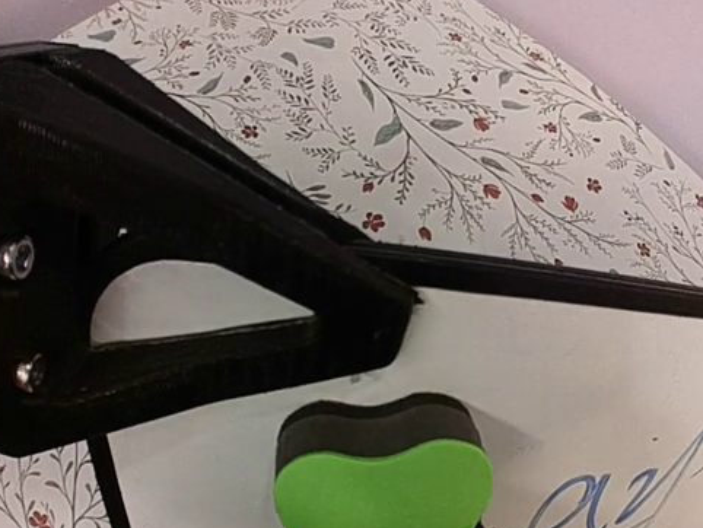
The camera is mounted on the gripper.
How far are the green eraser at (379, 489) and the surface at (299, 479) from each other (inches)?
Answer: 0.5in
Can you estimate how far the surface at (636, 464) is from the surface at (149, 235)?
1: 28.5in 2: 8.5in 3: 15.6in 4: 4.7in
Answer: 4
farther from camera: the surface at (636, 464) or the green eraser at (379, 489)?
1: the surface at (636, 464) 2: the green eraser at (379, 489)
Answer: 1
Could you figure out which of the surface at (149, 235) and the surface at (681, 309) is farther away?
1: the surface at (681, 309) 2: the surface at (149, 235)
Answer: 1
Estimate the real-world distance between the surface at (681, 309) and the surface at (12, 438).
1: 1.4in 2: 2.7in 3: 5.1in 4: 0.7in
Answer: 3
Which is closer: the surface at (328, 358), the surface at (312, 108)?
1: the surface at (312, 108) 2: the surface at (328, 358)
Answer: 2
